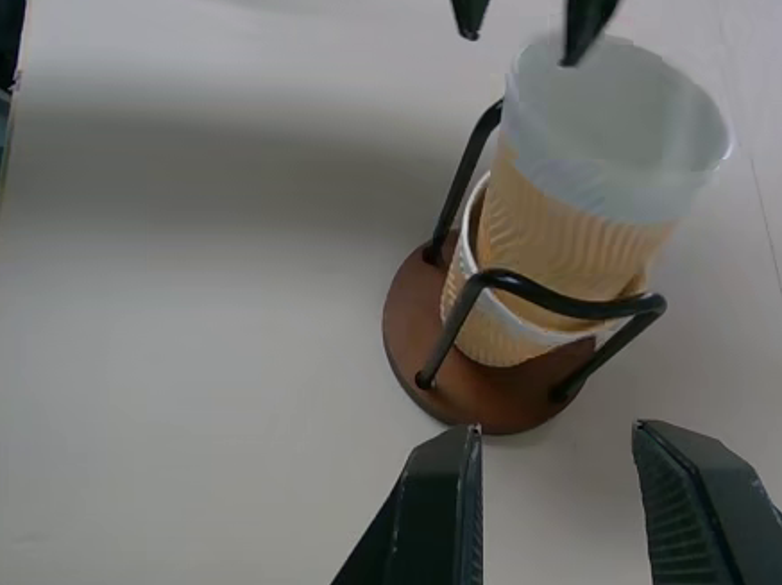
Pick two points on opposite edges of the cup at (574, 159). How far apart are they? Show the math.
Real size ≈ 6.0 cm
Endpoints: (500, 135), (691, 199)
Apparent size = √((691 − 500)² + (199 − 135)²) = 201 px
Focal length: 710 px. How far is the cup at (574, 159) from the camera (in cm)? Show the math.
Depth = focal length × real size / apparent size = 710 × 6.0 / 201 = 21.2 cm
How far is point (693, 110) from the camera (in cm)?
22.0
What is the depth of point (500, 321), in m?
0.261
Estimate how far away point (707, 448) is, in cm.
8.4
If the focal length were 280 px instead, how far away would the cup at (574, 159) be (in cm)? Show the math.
Depth = focal length × real size / apparent size = 280 × 6.0 / 201 = 8.4 cm
